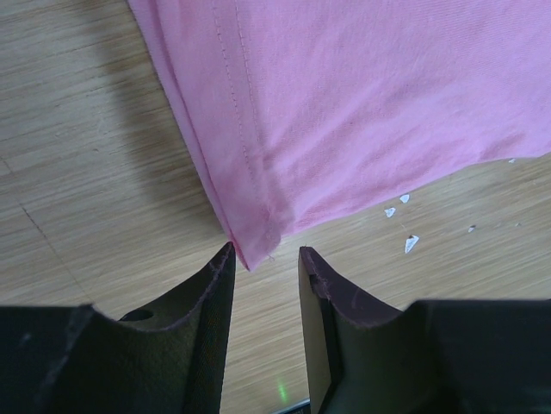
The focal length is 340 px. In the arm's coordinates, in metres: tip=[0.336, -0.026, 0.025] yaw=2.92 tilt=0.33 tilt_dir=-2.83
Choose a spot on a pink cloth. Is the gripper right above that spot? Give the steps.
Pink cloth: at (318, 108)
Spot straight below the gripper: (264, 240)
Error right in the picture ≈ 0.023 m
Error up in the picture ≈ 0.058 m
Picture right, in the arm's axes = (cos(yaw), sin(yaw)) = (cos(2.92), sin(2.92)) = (-0.976, 0.220)
Picture up, in the arm's axes = (-sin(yaw), cos(yaw)) = (-0.220, -0.976)
Move = error right * picture right + error up * picture up = 0.023 * (-0.976, 0.220) + 0.058 * (-0.220, -0.976) = (-0.035, -0.052) m
Goal = tip + move = (0.336, -0.026) + (-0.035, -0.052) = (0.301, -0.078) m
Distance to move = sqrt((-0.035)^2 + (-0.052)^2) = 0.063 m
Lined up (within 0.02 m)? 0.063 >= 0.02, so no
